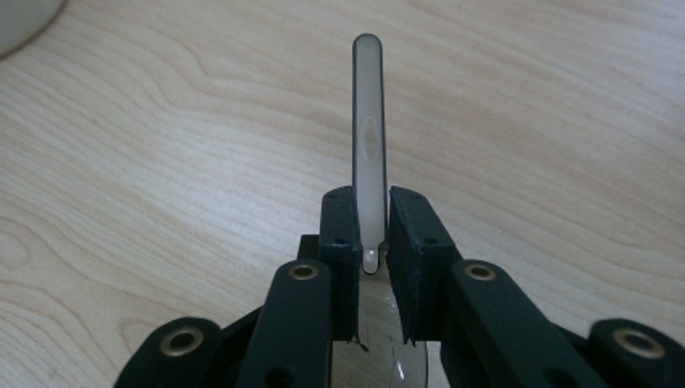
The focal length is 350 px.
Which has the lower depth value, pixel [344, 296] or pixel [70, 39]?
Answer: Pixel [344, 296].
Estimate, in the real 3D scene, the distance from pixel [189, 20] to pixel [529, 151].
Answer: 20.2 cm.
Depth difference? pixel [189, 20] vs. pixel [288, 299].
Answer: 14.5 cm.
Depth estimate for pixel [406, 52], please.
Answer: 19.1 cm.
How far apart, point to point, are pixel [288, 299] and pixel [344, 296]?
Answer: 1.9 cm.
Work out whether pixel [522, 280] or pixel [529, 151] is the more distant one.
Answer: Pixel [529, 151].
What is the distance between pixel [522, 280] and pixel [70, 39], measured point to point?
Answer: 27.1 cm.
